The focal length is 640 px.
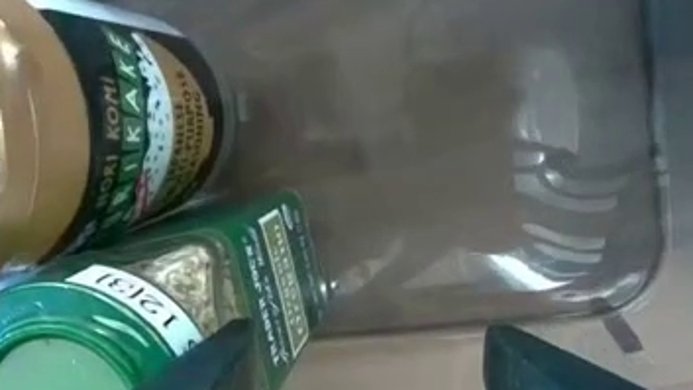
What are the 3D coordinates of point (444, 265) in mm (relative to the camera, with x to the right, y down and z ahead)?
(31, 22, 201)

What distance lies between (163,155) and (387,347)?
104 mm

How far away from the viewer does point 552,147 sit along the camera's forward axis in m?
0.192

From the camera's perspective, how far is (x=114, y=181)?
0.398 ft

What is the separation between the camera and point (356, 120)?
0.653ft

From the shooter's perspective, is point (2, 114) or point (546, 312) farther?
point (546, 312)

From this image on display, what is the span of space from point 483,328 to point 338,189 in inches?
2.52

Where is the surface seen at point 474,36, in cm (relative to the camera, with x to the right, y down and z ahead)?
(3.7, -4.6, 19.1)

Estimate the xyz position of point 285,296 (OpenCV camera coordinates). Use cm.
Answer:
(-1.6, 2.6, 16.1)

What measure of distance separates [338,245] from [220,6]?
0.084 m

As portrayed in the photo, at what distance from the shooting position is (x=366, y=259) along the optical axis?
20.4cm

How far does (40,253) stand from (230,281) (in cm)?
4.0

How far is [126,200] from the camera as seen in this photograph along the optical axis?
129mm

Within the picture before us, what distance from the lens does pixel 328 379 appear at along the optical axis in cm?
21.2

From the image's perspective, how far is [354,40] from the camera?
19.6 centimetres

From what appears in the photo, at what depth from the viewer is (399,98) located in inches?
7.73

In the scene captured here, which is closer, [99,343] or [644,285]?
[99,343]

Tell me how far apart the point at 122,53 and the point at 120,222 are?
0.035 metres

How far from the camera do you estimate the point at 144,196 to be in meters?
0.137

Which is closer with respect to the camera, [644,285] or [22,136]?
[22,136]

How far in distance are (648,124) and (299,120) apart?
0.102 m
